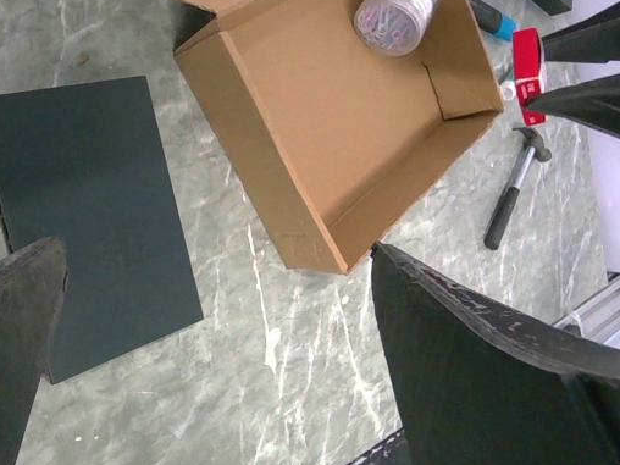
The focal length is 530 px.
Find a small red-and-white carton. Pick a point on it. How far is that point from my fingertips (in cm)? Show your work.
Where the fingertips would meet: at (216, 252), depth ≈ 14.9 cm
Small red-and-white carton: at (529, 53), depth ≈ 33.1 cm
Ahead = object depth - fingertip depth = 33.1 - 14.9 = 18.2 cm
Right of the fingertips ≈ 19.0 cm
Down from the fingertips ≈ -10.4 cm
Distance = sqrt(ahead^2 + right^2 + down^2) = sqrt(18.2^2 + 19.0^2 + (-10.4)^2) = 28.3 cm
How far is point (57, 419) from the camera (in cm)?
30.9
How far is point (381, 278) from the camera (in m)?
0.138
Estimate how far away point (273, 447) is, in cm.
39.6
